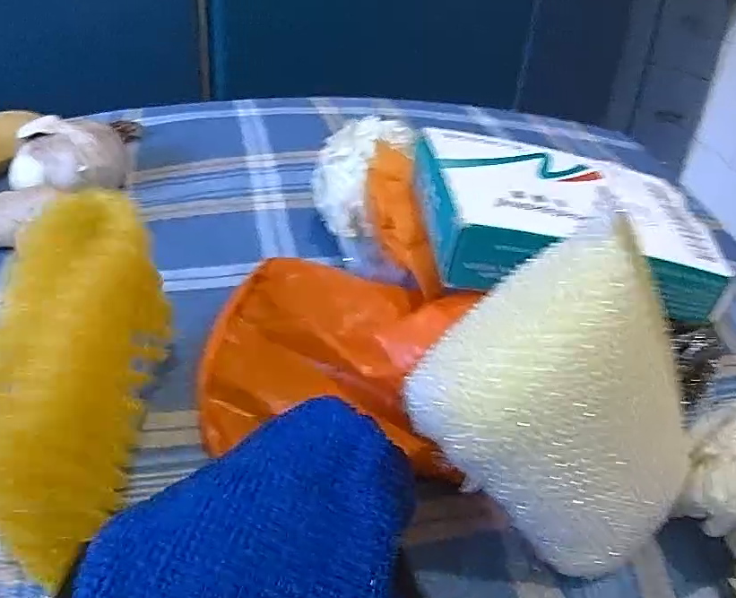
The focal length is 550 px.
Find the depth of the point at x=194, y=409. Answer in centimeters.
roughly 14.9 cm
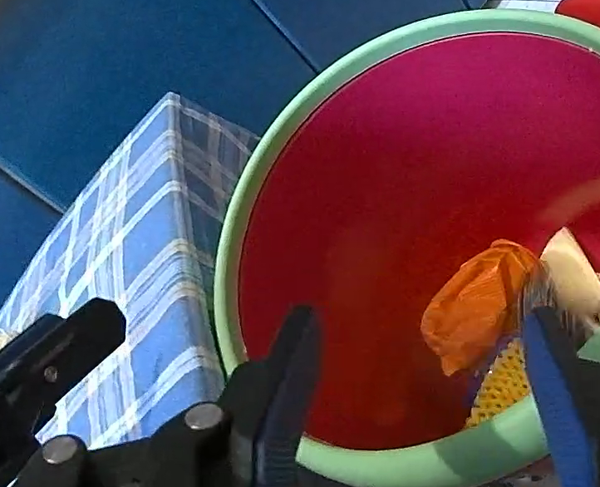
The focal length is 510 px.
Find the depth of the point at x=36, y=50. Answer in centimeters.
roughly 65.1 cm
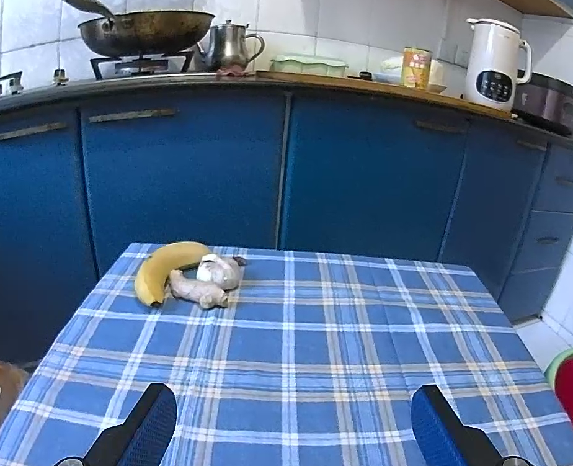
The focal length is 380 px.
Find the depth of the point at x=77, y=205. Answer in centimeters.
roughly 63.0 cm
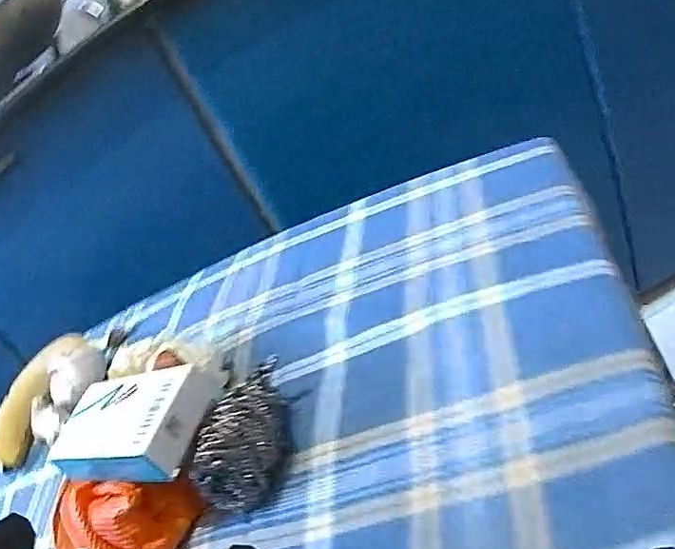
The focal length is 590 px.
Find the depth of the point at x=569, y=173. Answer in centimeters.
roughly 35.8 cm
